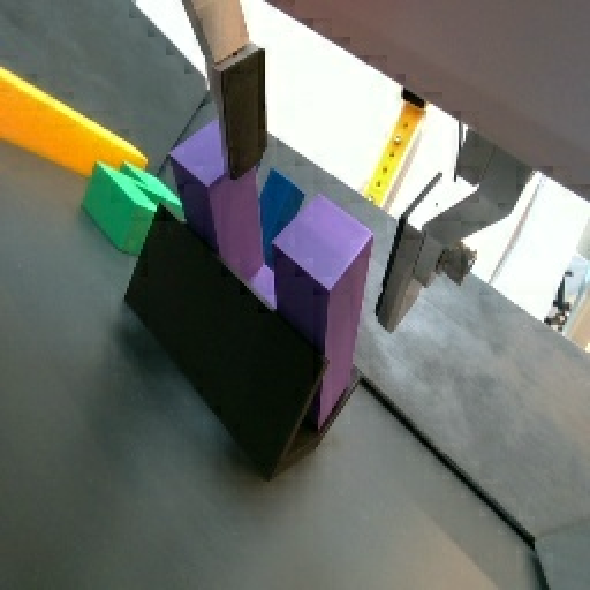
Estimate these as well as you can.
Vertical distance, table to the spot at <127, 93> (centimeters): 7.2
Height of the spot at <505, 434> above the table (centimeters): 4.6
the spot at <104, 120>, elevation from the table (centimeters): 3.6
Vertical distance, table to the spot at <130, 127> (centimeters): 4.3
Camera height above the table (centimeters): 8.4
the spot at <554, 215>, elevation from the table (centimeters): 26.6
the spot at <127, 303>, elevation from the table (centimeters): 0.0
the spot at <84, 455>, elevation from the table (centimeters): 0.0
